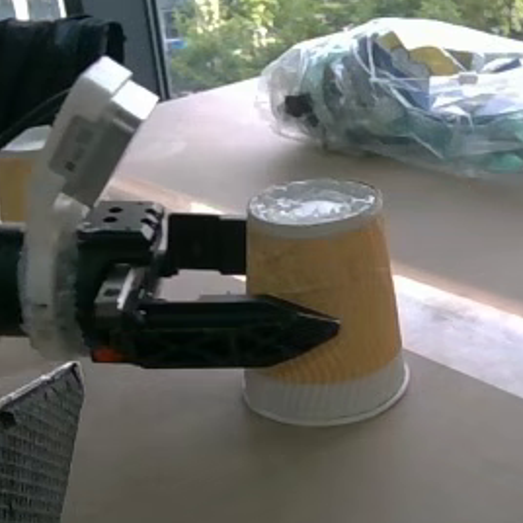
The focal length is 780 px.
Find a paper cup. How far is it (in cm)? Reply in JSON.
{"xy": [317, 231], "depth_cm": 28.9}
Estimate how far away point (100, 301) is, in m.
0.286
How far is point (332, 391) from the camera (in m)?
0.313
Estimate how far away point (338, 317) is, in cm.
30.1
